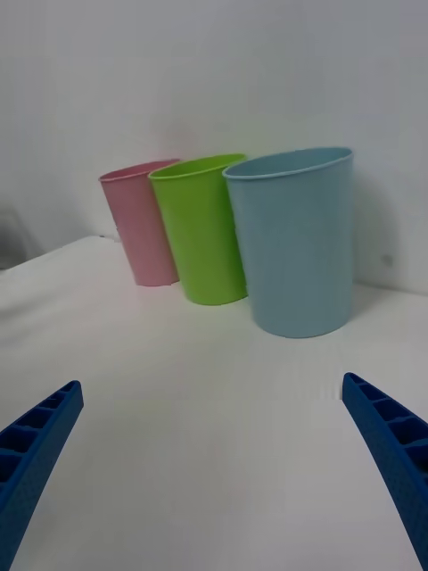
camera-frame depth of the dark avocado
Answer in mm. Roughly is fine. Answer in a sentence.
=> I can't spot any dark avocado.
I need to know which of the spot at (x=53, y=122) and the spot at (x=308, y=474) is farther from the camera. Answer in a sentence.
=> The more distant is the spot at (x=53, y=122).
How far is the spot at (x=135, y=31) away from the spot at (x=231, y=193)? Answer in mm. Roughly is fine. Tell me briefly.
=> Somewhere around 458 millimetres.
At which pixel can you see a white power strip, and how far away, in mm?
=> There isn't a white power strip in this view.
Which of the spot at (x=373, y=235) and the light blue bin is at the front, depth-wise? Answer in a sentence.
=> Pretty sure it's the light blue bin.
